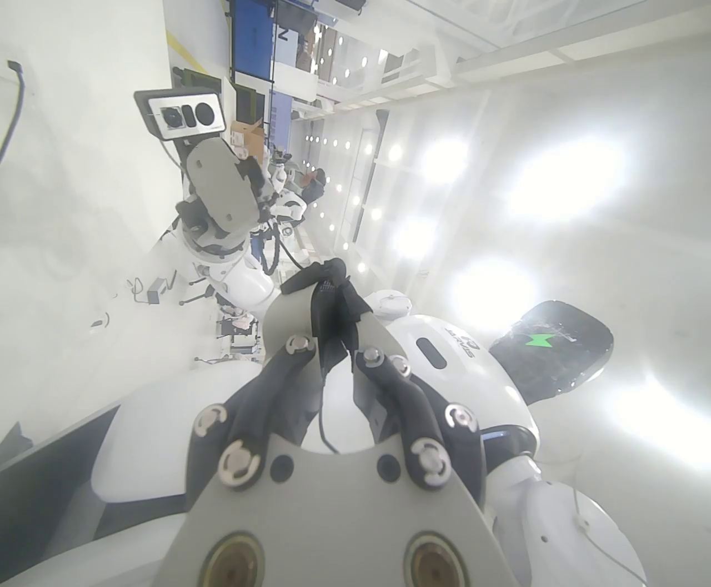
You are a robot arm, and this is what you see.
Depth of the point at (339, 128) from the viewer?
6.80 metres
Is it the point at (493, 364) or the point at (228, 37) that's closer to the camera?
the point at (493, 364)
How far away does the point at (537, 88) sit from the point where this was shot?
3.41 metres
